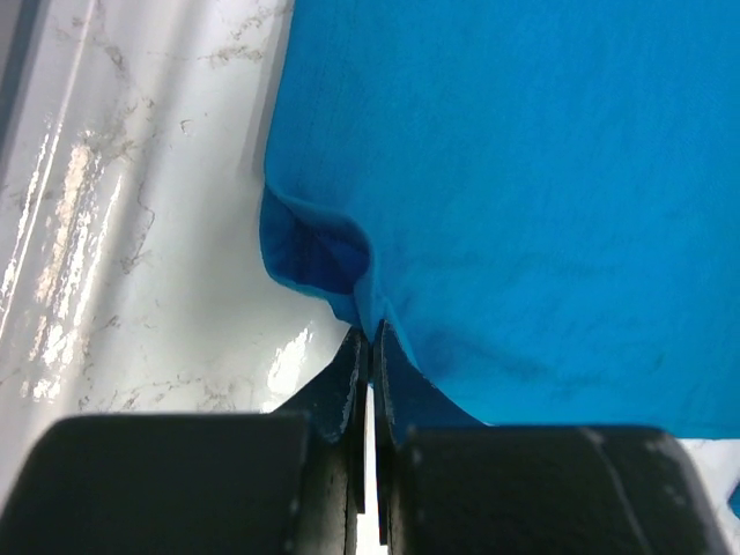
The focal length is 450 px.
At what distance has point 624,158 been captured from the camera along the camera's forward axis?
213 millimetres

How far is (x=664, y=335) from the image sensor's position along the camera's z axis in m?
0.255

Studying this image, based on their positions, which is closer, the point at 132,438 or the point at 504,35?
the point at 132,438

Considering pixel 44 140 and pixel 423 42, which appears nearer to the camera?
pixel 44 140

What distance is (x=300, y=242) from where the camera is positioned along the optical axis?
16.2 cm

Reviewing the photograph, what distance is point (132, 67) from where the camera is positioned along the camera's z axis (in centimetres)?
13.0

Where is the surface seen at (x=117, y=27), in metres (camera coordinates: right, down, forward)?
(-0.073, -0.071, 0.127)

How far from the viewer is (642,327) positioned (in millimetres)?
246

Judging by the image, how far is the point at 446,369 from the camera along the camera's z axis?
0.201 metres

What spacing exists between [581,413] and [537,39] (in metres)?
0.184

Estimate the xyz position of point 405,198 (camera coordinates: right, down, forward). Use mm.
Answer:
(11, -32, 177)

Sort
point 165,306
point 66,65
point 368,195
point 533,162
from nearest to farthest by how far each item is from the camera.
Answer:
point 66,65
point 165,306
point 368,195
point 533,162

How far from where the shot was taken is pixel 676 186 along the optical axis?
22.9 centimetres

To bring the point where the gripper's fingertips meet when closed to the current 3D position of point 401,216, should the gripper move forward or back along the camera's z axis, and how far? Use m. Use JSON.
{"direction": "forward", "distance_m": 0.028}

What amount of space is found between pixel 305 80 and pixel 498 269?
11.1cm

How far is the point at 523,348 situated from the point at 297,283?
0.115 m

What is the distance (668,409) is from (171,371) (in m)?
0.278

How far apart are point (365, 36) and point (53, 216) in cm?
11.5

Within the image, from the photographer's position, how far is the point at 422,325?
0.191m

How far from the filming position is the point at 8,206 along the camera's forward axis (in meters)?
0.126

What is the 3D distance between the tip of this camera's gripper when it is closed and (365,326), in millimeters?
4

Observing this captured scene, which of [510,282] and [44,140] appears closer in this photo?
[44,140]

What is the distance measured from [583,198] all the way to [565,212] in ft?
0.037

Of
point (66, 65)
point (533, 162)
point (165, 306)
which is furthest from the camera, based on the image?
point (533, 162)

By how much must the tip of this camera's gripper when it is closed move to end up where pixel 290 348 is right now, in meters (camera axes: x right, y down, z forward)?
(-0.030, 0.007, 0.021)

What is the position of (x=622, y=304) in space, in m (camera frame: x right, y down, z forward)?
(0.129, 0.013, 0.236)

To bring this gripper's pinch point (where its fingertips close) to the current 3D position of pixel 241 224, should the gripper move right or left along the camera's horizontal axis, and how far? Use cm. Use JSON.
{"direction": "left", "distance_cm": 4.4}
